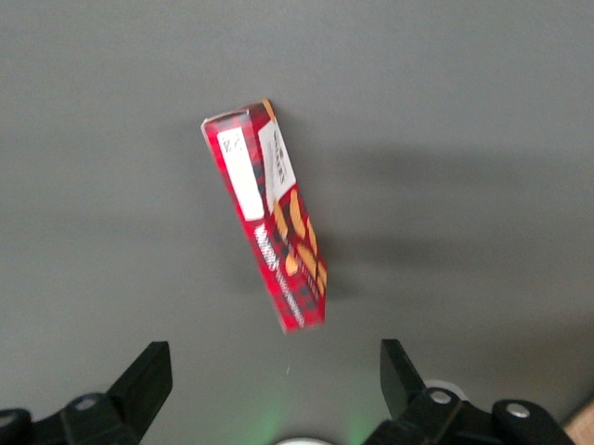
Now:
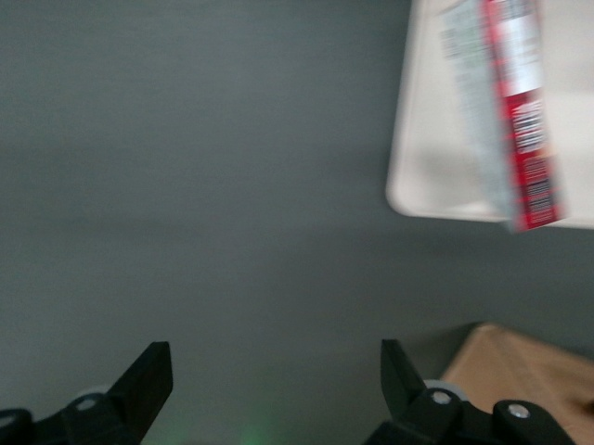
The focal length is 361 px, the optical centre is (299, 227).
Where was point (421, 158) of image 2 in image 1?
out of view
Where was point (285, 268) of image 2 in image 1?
[470, 217]
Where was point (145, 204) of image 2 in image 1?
[304, 131]
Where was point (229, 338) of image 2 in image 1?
[378, 305]
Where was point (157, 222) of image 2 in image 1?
[316, 156]
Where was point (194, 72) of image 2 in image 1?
out of view
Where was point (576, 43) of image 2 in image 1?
out of view
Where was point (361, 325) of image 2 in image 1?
[550, 291]
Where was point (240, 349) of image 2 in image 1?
[389, 319]
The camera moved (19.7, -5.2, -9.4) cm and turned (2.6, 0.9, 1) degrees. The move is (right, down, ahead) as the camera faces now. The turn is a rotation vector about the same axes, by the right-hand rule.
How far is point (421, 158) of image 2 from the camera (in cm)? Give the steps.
Match in image 1: out of view, so can't triangulate
Depth by eye ≈ 41.4 cm
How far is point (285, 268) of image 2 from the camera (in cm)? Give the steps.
Match in image 1: (470, 217)
Lens distortion: small
Without the rotation = (470, 217) rotated by (-2.6, -0.9, -1) degrees = (463, 230)
Shift in x = 463 − 285 = 178 px
Pixels from centre = 463 − 299 = 164 px
Depth = (focal length × move right − pixels from centre × move ahead) ÷ shift = (361 × 19.7 − 164 × (-9.4)) ÷ 178 = (7111.7 − (-1541.6)) ÷ 178 = 8653.3 ÷ 178 = 48.6 cm
